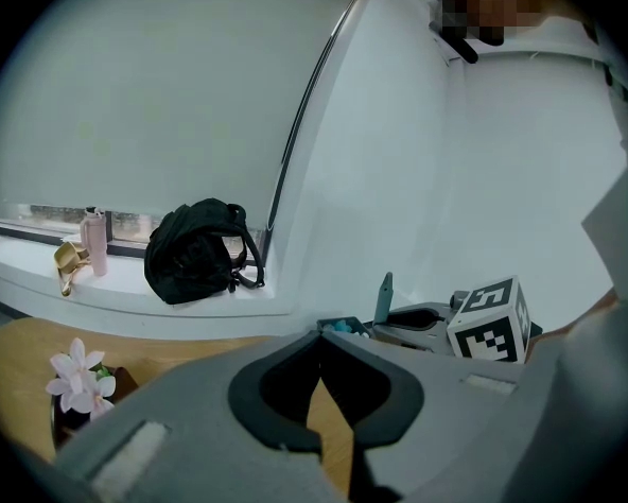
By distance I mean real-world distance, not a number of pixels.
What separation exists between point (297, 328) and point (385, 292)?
718mm

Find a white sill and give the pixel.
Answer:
(17, 267)

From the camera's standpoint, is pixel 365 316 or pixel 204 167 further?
pixel 365 316

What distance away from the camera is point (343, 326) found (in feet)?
2.515

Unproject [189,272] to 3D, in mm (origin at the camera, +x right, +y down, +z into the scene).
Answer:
(-397, 64, 435)

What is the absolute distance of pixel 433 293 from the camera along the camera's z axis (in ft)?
3.260

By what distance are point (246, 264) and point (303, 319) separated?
1.402 ft

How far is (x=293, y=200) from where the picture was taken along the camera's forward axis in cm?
62.0

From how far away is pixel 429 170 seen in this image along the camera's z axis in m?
0.904

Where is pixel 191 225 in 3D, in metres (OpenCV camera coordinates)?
(-0.351, -0.076, 0.395)

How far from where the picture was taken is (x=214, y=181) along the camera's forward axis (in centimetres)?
59.9

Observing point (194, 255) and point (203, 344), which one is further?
point (194, 255)

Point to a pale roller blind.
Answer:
(135, 104)

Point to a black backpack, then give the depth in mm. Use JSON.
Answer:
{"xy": [199, 253], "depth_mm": 438}

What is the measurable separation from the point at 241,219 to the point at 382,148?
72.2 cm

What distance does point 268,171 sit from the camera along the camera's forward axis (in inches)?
27.41

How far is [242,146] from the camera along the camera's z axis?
60.0 centimetres

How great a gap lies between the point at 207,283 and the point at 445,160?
64.44 inches

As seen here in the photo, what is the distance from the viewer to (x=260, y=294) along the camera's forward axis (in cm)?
66.4

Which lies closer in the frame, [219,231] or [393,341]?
[393,341]
